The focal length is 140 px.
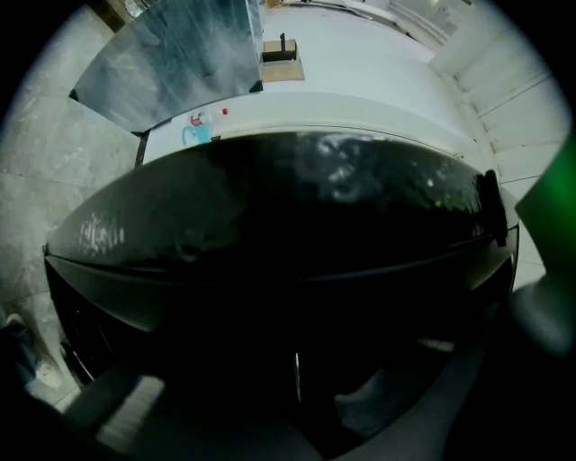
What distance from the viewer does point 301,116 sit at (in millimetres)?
609

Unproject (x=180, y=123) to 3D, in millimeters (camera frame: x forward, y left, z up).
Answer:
(455, 530, 525)

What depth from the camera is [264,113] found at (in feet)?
1.88

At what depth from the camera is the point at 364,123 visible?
62.5 centimetres

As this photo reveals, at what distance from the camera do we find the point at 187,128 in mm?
478

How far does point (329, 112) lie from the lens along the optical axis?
0.58m

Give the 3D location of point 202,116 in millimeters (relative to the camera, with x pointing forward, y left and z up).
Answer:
(464, 404, 539)

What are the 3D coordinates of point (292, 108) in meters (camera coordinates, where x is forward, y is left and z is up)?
(0.548, -0.022, 0.617)

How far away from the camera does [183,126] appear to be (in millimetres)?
462

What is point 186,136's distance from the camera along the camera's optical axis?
49.0 cm

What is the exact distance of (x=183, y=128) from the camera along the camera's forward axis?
465mm

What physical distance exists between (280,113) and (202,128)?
1.353 feet

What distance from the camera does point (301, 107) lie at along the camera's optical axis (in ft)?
1.78
